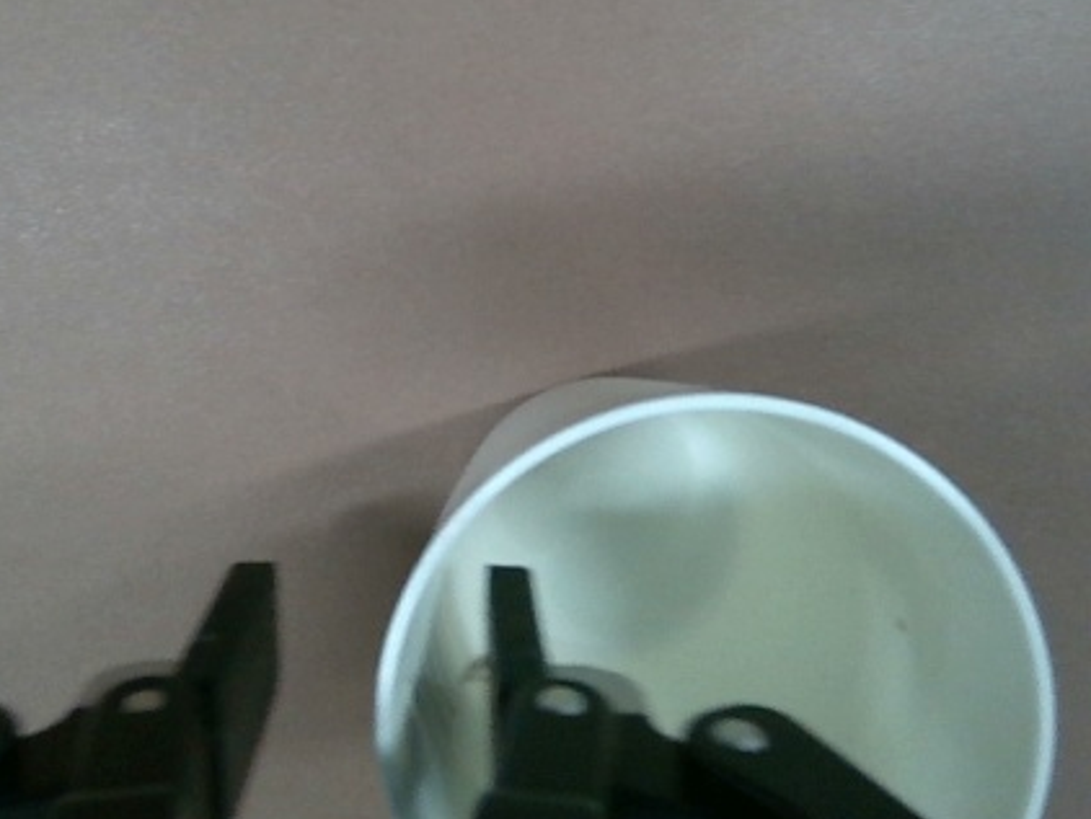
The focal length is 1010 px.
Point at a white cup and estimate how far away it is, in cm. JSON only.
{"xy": [727, 546], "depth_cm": 19.3}
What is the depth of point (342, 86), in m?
0.193
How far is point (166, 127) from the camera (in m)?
0.194
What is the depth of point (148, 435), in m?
0.197
